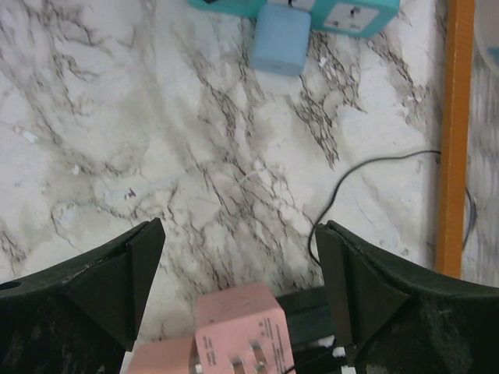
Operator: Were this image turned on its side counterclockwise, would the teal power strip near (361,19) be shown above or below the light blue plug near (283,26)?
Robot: Above.
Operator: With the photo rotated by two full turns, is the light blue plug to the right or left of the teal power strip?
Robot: Left.
